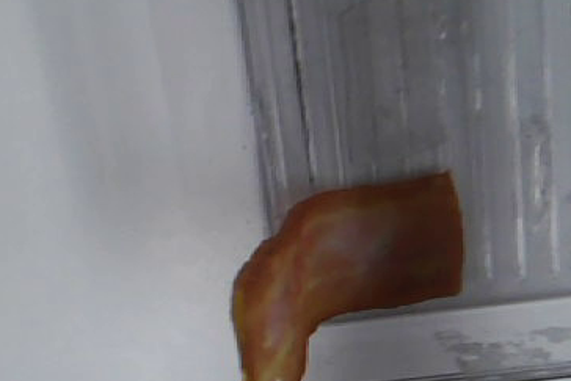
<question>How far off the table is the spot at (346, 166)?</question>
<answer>0 mm</answer>
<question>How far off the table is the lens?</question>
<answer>260 mm</answer>
